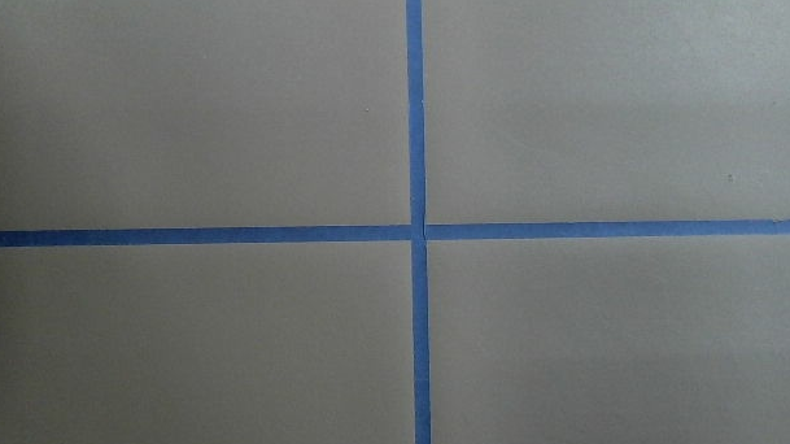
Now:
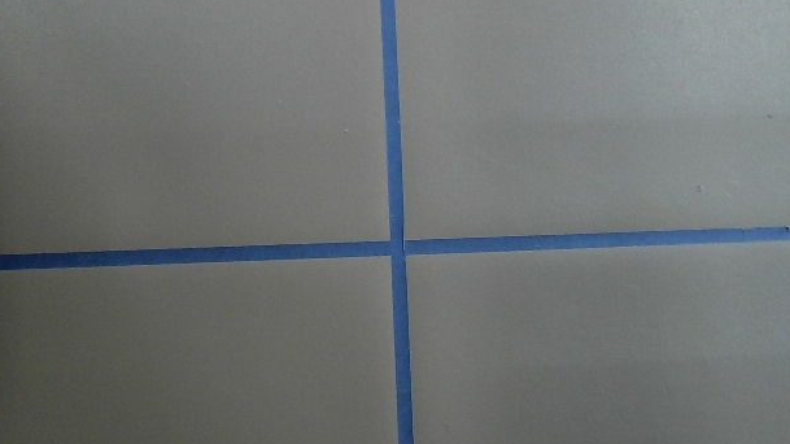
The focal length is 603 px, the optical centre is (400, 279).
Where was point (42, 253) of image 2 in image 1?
[50, 230]
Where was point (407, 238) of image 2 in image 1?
[429, 222]
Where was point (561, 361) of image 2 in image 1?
[583, 353]
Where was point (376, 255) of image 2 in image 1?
[396, 239]
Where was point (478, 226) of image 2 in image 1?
[501, 212]
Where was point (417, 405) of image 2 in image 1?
[434, 395]
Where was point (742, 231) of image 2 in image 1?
[773, 223]
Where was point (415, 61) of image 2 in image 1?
[440, 39]
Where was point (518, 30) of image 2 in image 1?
[547, 9]
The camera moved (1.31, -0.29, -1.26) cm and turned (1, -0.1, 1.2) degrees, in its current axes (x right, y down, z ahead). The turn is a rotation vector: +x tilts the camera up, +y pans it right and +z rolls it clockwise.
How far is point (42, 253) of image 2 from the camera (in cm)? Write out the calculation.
Match in image 1: (50, 230)
Lens distortion: small
With the camera's turn undone = (50, 230) rotated by (-1, 0.1, -1.2) degrees = (51, 248)
Parallax in x = 51 - 42 = 9 px, too small to triangulate
Depth ≈ 38.4 cm
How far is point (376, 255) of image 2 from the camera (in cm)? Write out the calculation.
Match in image 1: (396, 239)
Lens distortion: small
With the camera's turn undone = (396, 239) rotated by (-1, 0.1, -1.2) degrees = (396, 250)
Parallax in x = 396 - 376 = 20 px
Pixels from centre = 396 - 400 = -4 px
Depth = (focal length × move right - pixels from centre × move ahead) / parallax = (603 × 1.31 - (-4) × (-1.26)) / 20 = (789.93 - 5.04) / 20 = 784.89 / 20 = 39.2 cm
